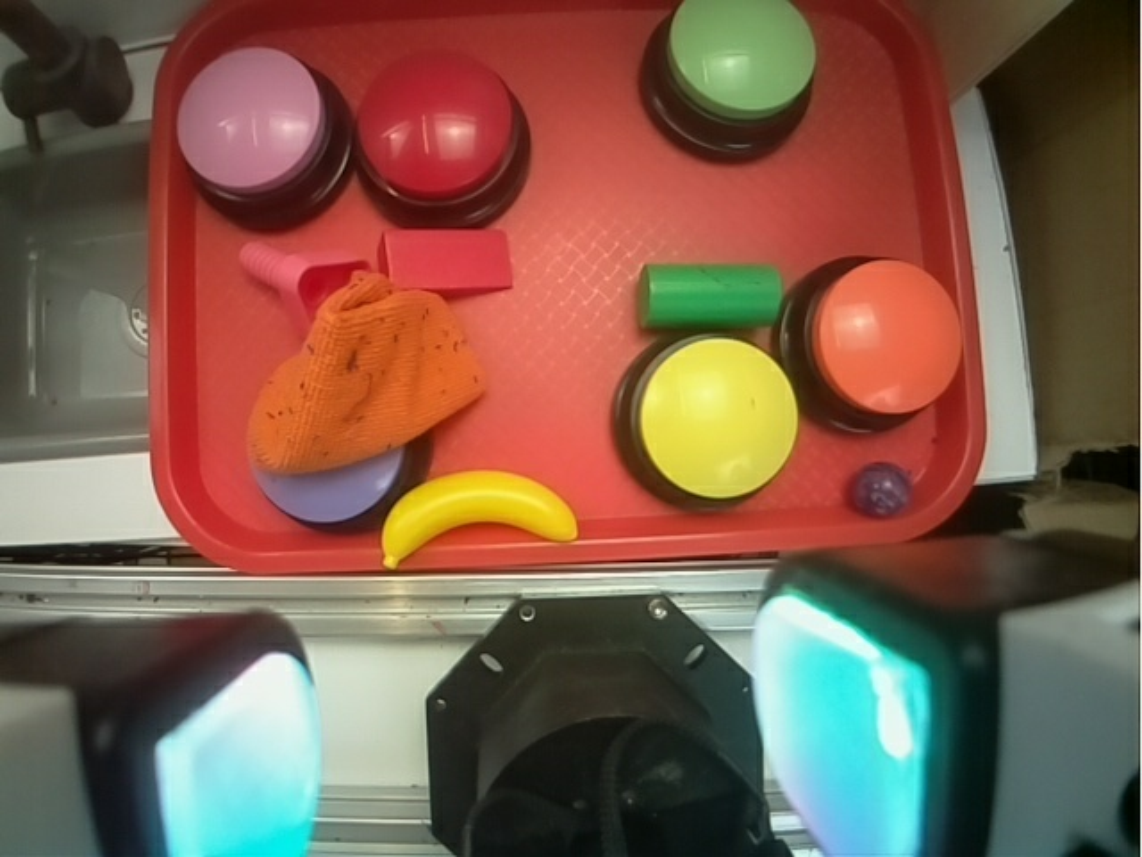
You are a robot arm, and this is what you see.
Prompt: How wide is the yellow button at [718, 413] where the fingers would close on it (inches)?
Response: 2.8 inches or so.

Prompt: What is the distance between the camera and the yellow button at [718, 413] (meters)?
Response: The yellow button at [718, 413] sits about 0.251 meters away.

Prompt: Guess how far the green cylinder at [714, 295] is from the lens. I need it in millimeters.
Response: 261 millimeters or so.

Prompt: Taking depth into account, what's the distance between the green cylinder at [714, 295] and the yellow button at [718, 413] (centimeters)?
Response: Best guess: 5.4 centimeters.

